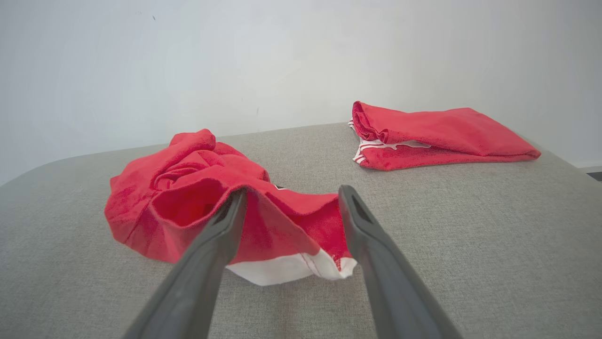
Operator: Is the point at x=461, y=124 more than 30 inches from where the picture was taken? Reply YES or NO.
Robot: NO.
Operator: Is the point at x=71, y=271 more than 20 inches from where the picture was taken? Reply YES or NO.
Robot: NO.
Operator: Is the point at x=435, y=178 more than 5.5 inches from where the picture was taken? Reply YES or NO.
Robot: YES.
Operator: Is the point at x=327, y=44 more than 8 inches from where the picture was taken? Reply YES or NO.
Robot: YES.
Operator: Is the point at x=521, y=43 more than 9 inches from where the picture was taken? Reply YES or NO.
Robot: YES.
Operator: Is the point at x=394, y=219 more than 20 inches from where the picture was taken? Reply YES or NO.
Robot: NO.
